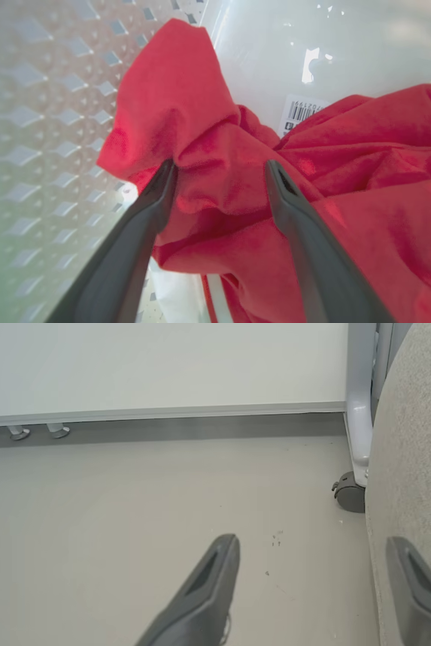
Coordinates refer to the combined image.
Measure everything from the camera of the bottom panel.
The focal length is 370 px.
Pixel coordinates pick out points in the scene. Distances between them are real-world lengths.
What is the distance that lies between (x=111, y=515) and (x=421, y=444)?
517 millimetres

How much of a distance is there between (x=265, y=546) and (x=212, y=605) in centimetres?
43.4

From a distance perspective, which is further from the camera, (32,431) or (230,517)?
(32,431)

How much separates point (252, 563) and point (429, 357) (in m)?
0.34

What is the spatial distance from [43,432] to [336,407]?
61.0 centimetres

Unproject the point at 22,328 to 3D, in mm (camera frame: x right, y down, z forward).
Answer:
(-288, -236, 648)

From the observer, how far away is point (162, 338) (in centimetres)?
61.2

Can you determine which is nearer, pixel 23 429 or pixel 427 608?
pixel 427 608

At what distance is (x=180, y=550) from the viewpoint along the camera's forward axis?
539 mm

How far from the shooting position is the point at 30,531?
63.9 cm

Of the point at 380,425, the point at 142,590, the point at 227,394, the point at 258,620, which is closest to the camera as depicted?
the point at 380,425

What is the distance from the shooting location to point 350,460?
60.6 cm

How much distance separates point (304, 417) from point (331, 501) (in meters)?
0.25

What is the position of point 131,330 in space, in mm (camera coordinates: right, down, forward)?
(-122, -232, 615)

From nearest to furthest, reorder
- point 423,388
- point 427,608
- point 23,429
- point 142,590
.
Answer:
point 427,608 < point 423,388 < point 142,590 < point 23,429

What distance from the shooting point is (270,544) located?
50.8 centimetres

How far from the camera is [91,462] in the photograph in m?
0.75

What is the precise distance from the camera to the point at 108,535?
593 mm

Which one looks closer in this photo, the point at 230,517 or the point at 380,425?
the point at 380,425

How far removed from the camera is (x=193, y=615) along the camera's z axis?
8.0 centimetres

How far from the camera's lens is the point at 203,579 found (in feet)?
0.30

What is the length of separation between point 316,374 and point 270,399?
3.50 inches

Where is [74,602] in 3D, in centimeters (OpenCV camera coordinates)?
(-17.9, 15.4, 51.3)
